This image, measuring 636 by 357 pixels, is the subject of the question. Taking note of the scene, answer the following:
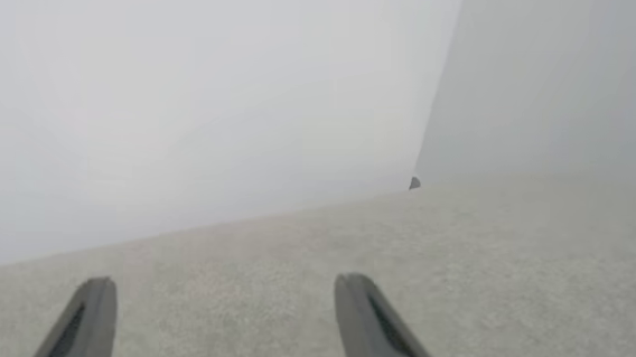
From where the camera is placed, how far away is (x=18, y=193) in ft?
1.28

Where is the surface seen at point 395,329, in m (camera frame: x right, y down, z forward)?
(0.012, 0.024, 0.090)

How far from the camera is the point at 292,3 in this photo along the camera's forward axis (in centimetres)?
50.3

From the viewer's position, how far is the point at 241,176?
533 mm

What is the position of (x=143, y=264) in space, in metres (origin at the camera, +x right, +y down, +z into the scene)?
(-0.087, 0.043, 0.265)

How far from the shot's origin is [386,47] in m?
0.60

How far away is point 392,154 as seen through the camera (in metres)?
0.68

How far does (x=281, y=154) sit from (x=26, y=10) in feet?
0.91

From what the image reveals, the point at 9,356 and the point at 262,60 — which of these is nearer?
the point at 9,356

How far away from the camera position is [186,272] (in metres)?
0.27

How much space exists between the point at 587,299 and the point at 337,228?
13.1 centimetres

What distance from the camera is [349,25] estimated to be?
559 mm

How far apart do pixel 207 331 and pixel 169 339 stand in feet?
0.05

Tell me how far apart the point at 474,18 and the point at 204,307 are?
0.53 metres

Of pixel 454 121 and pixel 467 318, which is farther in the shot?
pixel 454 121

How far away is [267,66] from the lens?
0.51 metres

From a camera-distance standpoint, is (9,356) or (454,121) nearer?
(9,356)

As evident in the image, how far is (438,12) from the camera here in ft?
2.10

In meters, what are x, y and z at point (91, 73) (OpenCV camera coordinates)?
(-0.170, -0.080, 0.399)

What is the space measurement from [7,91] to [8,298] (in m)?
0.19

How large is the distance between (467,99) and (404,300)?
48.7 cm

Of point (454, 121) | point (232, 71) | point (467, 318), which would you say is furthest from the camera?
point (454, 121)

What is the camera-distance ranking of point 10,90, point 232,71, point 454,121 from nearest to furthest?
1. point 10,90
2. point 232,71
3. point 454,121
